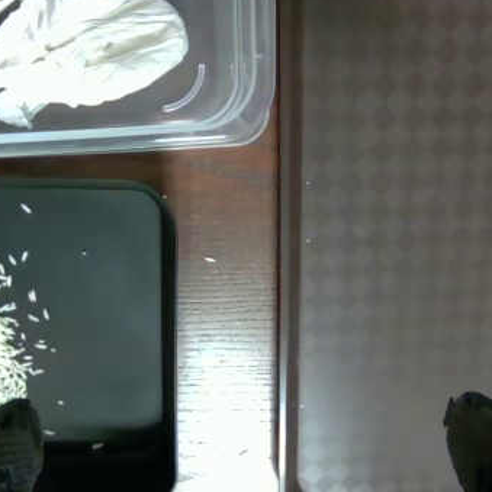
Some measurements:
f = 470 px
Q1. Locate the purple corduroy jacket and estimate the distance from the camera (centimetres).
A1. no purple corduroy jacket in view

Q2. Find a black tray. Give the pixel, then the depth in centimetres.
A2. <108, 312>, 27.2 cm

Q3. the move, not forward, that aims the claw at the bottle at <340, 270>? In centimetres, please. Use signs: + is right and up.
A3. not found

Q4. Point to the crumpled white paper.
A4. <79, 52>

